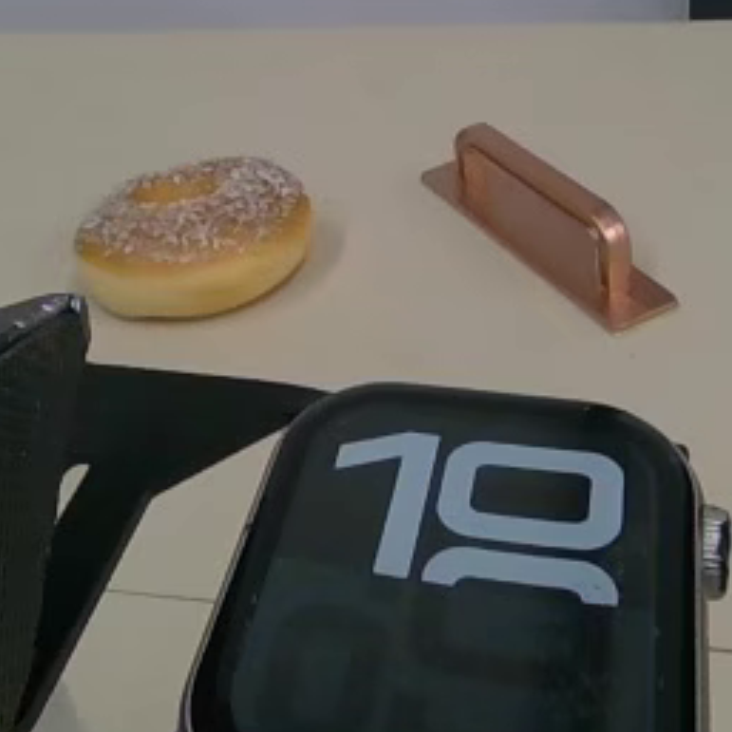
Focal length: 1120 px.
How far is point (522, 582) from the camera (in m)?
0.087
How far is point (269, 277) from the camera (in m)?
0.419
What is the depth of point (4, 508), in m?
0.082
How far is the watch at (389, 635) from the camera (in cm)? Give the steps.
Actual size ≈ 3.6 cm
Edge pixels: (211, 618), (705, 666)
Apparent size = √((705 - 211)² + (666 - 618)²) = 496 px
Depth = focal length · actual size / apparent size = 1120 · 3.6 / 496 = 8.1 cm
